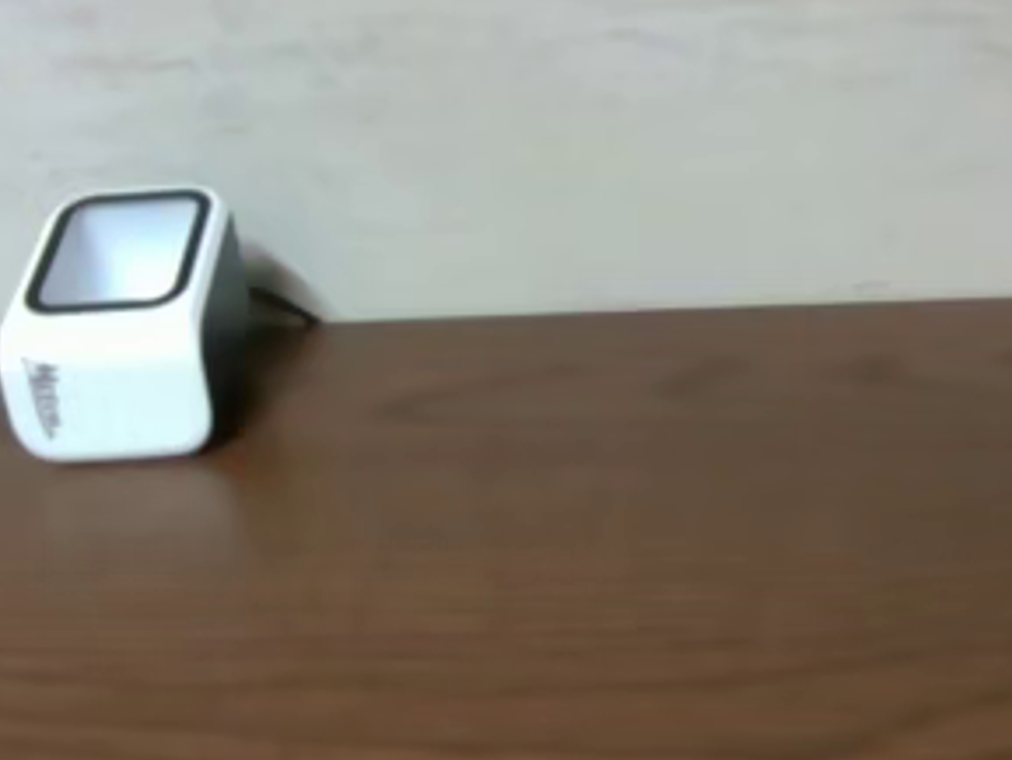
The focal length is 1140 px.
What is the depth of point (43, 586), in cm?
41.9
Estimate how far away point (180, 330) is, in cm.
47.1
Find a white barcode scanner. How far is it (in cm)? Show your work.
Position in the image: (127, 316)
Edge pixels: (1, 325), (246, 325)
Size in pixels = 246 - 1 = 245 px
Real size ≈ 10.2 cm
Distance = focal length · real size / size in pixels = 1140 · 10.2 / 245 = 47.5 cm
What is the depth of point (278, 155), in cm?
57.1
